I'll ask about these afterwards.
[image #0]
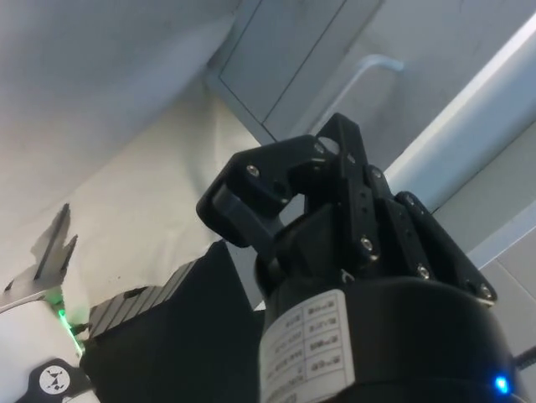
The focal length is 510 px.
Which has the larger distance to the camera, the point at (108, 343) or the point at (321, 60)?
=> The point at (108, 343).
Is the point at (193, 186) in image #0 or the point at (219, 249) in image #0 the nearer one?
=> The point at (193, 186) in image #0.
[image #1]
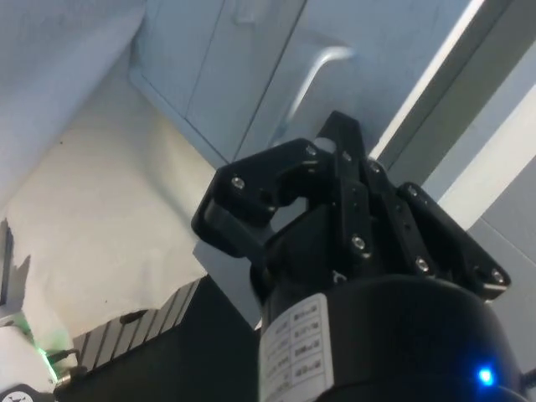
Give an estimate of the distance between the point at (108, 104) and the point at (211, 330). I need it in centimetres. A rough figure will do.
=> About 73 cm.
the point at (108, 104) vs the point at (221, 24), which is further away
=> The point at (108, 104).
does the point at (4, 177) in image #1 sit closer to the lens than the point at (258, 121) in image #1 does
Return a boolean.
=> False
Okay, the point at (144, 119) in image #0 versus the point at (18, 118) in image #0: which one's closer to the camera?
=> The point at (18, 118) in image #0.
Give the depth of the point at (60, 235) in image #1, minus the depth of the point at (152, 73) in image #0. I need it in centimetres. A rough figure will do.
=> 16 cm.
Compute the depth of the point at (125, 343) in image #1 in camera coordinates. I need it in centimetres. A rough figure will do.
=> About 106 cm.
